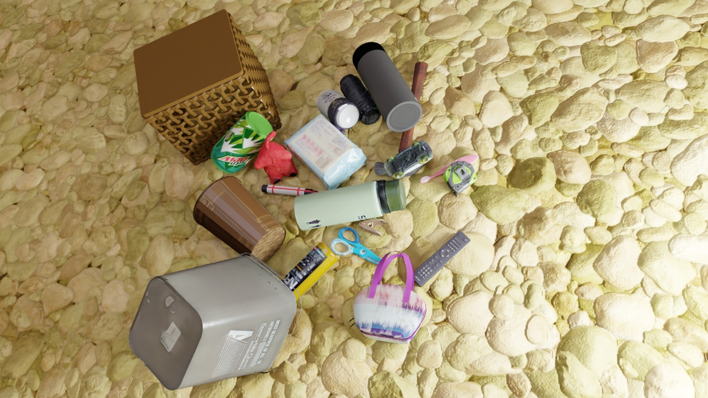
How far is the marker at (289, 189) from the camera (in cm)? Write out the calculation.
Edges: (261, 187), (316, 192)
Actual size across the view ~ 12.7 cm
Size in pixels = sqrt((316 - 261)**2 + (192 - 187)**2) = 55 px
Focal length ~ 510 px
Depth = focal length * actual size / size in pixels = 510 * 12.7 / 55 = 117.8 cm
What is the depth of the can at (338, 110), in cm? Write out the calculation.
Edges: (320, 93), (355, 124)
Actual size across the view ~ 10.8 cm
Size in pixels = sqrt((355 - 320)**2 + (124 - 93)**2) = 47 px
Depth = focal length * actual size / size in pixels = 510 * 10.8 / 47 = 117.2 cm
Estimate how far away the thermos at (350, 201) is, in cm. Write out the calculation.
Edges: (294, 215), (405, 193)
Actual size across the view ~ 23.8 cm
Size in pixels = sqrt((405 - 294)**2 + (215 - 193)**2) = 113 px
Depth = focal length * actual size / size in pixels = 510 * 23.8 / 113 = 107.4 cm
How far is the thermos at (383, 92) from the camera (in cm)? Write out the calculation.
Edges: (363, 43), (411, 128)
Actual size across the view ~ 22.1 cm
Size in pixels = sqrt((411 - 363)**2 + (128 - 43)**2) = 98 px
Depth = focal length * actual size / size in pixels = 510 * 22.1 / 98 = 115.0 cm
